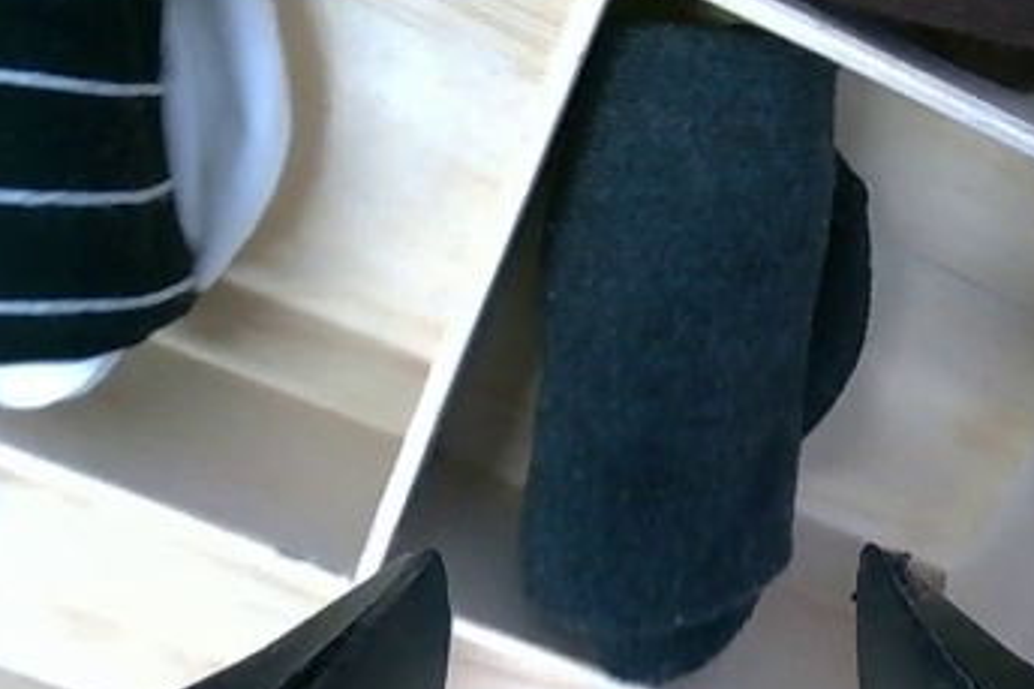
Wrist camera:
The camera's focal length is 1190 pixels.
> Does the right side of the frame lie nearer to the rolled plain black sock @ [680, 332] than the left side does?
yes
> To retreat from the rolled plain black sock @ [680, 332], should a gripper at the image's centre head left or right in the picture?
left
